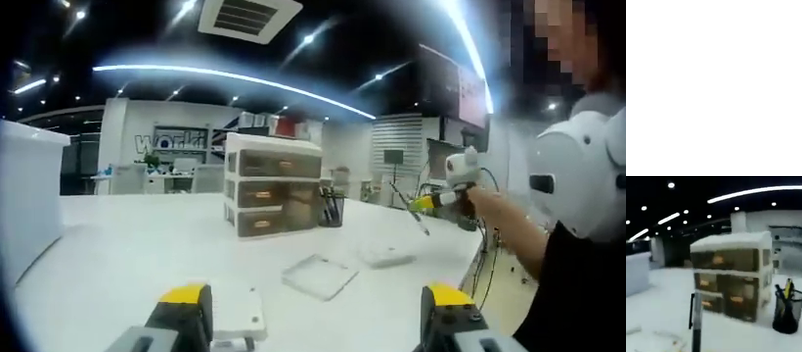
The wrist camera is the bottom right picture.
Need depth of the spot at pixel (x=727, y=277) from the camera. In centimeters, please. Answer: 37.0 centimeters
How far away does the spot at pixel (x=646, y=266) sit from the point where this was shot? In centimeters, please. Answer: 80.1 centimeters
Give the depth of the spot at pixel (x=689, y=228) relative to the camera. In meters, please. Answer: 6.189 meters
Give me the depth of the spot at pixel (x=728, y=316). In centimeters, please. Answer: 38.4 centimeters
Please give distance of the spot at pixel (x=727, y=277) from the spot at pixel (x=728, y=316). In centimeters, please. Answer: 12.0 centimeters
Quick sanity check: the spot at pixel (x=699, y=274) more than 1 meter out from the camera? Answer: no
